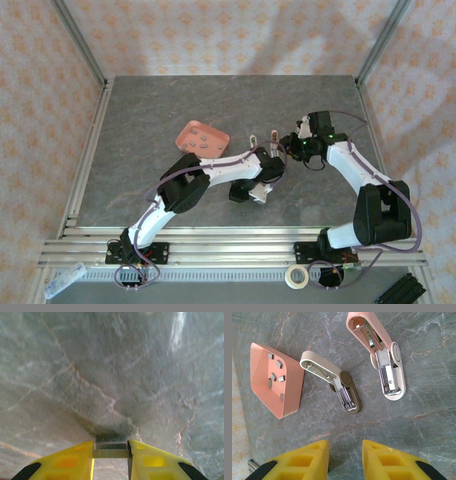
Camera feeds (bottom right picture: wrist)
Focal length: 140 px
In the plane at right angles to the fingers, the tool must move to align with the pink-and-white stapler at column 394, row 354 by 2 in right and 2 in up.
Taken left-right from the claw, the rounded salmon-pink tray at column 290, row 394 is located 4 in left.
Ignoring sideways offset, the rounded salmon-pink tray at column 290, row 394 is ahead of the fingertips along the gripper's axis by 7 in.
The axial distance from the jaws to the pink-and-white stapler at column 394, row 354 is 3 in.
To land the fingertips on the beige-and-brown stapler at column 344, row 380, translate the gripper 0 in left, 0 in up and 5 in forward.
